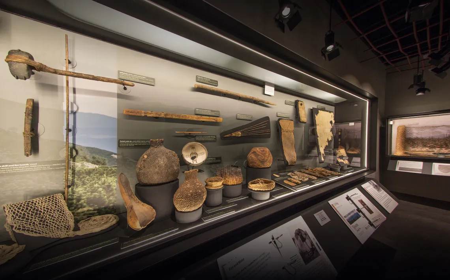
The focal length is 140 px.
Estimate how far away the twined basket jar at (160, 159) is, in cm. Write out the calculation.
Edges: (157, 139), (157, 184)
True size ≈ 29.9 cm
Size in pixels = 184 - 139 = 45 px
Depth = focal length * true size / size in pixels = 140 * 29.9 / 45 = 93.0 cm
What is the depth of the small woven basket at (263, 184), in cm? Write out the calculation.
Edges: (248, 184), (275, 184)
True size ≈ 23.4 cm
Size in pixels = 275 - 248 = 27 px
Depth = focal length * true size / size in pixels = 140 * 23.4 / 27 = 121.3 cm
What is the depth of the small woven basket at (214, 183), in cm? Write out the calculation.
Edges: (204, 181), (223, 181)
True size ≈ 14.6 cm
Size in pixels = 223 - 204 = 19 px
Depth = focal length * true size / size in pixels = 140 * 14.6 / 19 = 107.6 cm
